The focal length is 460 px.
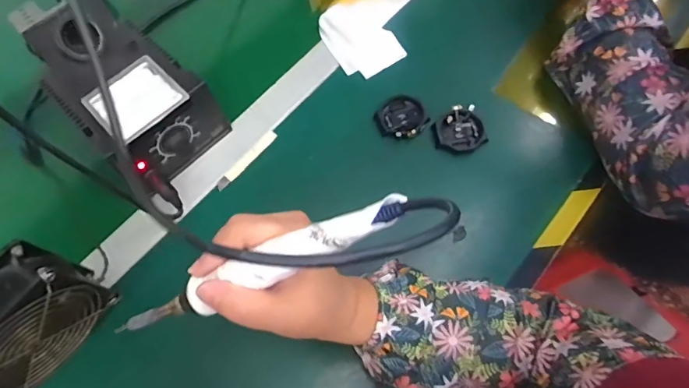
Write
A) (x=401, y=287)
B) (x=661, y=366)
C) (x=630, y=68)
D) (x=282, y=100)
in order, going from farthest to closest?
(x=282, y=100) > (x=630, y=68) > (x=401, y=287) > (x=661, y=366)

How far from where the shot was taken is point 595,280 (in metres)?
1.086

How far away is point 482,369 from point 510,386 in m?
0.024

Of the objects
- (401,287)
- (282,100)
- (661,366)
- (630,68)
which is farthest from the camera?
(282,100)

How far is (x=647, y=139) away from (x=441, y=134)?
187 mm

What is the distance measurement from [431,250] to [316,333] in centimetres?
18.1

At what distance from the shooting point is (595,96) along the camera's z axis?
0.468 m

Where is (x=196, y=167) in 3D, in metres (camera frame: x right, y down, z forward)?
(-0.157, -0.028, 0.487)

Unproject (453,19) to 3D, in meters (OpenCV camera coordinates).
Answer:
(0.134, -0.215, 0.567)

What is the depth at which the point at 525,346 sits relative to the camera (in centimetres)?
33.4

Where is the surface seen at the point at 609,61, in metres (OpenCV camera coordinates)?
(0.264, -0.132, 0.459)

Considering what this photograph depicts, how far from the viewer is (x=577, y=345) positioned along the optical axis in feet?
1.051

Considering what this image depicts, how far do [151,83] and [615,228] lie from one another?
2.037 ft

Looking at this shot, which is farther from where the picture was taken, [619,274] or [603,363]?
[619,274]

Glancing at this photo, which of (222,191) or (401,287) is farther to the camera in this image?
(222,191)

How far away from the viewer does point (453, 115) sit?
1.625 ft

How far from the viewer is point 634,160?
42.2 cm

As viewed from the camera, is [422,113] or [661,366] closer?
[661,366]

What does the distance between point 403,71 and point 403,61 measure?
0.014 metres

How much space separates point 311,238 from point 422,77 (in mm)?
333

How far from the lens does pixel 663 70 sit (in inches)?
17.18

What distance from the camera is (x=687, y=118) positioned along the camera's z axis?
1.281ft

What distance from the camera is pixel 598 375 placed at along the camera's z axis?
0.285 metres
